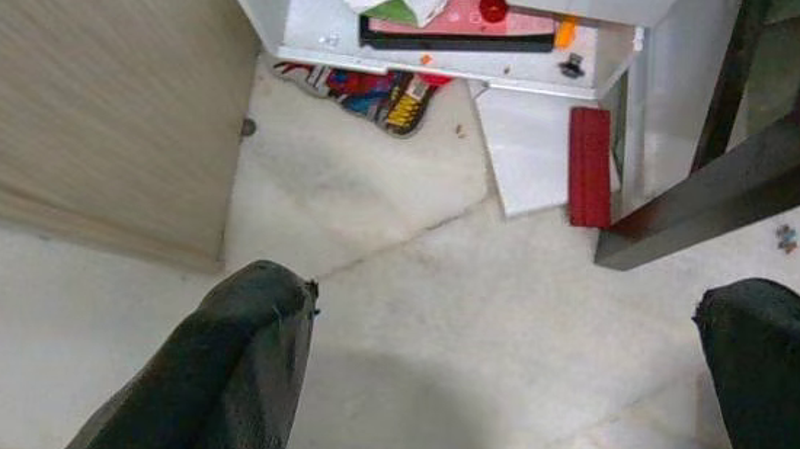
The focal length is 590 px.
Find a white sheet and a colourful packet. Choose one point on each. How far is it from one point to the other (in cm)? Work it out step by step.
White sheet: at (525, 157), depth ≈ 66.9 cm
Colourful packet: at (376, 90), depth ≈ 67.4 cm
Offset in the image plane ≈ 18.9 cm
Depth offset = 67.4 − 66.9 = 0.5 cm
Distance = √(offset in the image plane² + depth offset²) = √(18.9² + 0.5²) = 18.9 cm
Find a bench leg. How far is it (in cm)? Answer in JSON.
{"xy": [751, 157], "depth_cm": 38.7}
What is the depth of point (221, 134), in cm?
60.6
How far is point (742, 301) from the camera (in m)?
0.090
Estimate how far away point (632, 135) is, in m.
0.652
